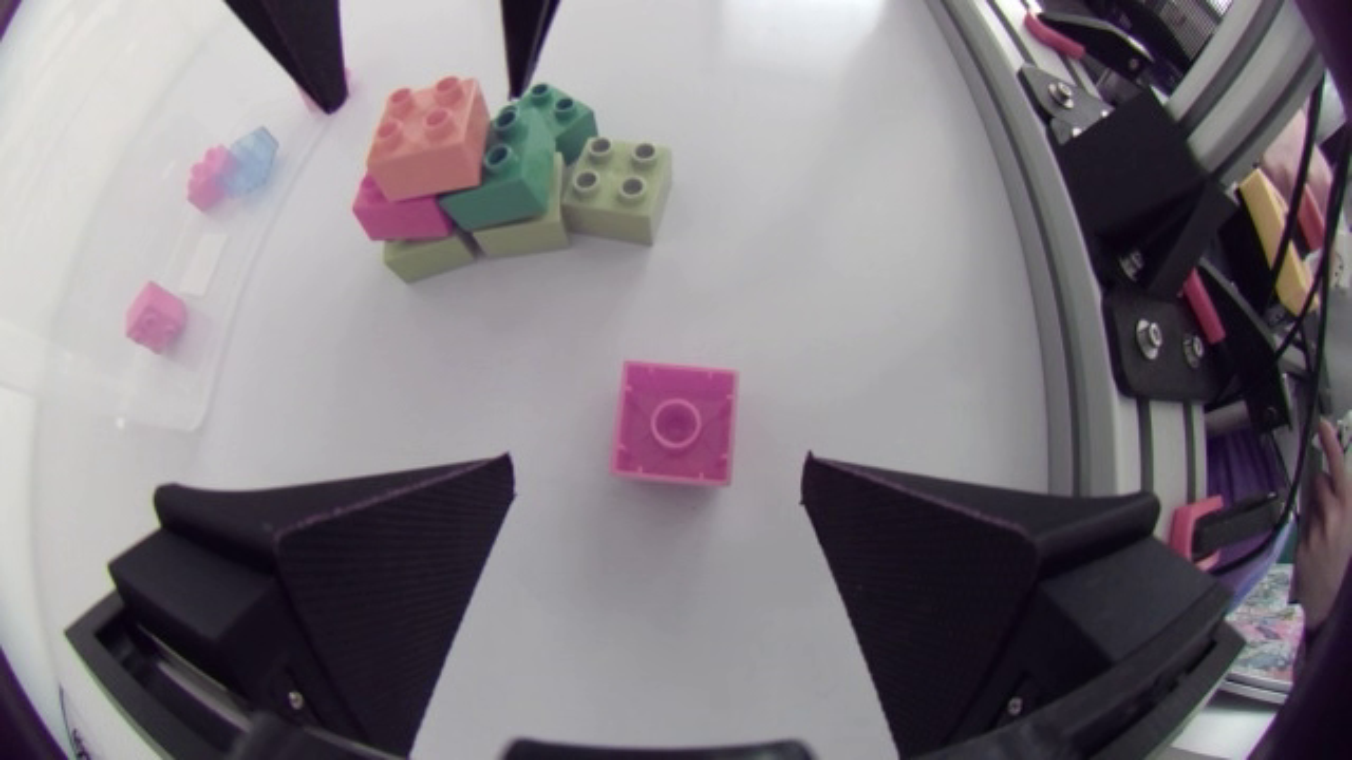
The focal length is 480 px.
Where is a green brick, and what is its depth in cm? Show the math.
Location: (617, 188)
Opposite edges: (570, 180), (665, 197)
Size in pixels = sqrt((665 - 570)**2 + (197 - 180)**2) = 97 px
Actual size ~ 3.3 cm
Distance = focal length * actual size / size in pixels = 480 * 3.3 / 97 = 16.3 cm
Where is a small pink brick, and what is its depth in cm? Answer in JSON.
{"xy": [410, 220], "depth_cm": 13.9}
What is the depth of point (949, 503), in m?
0.054
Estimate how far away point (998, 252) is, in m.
0.163
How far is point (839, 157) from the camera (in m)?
0.180
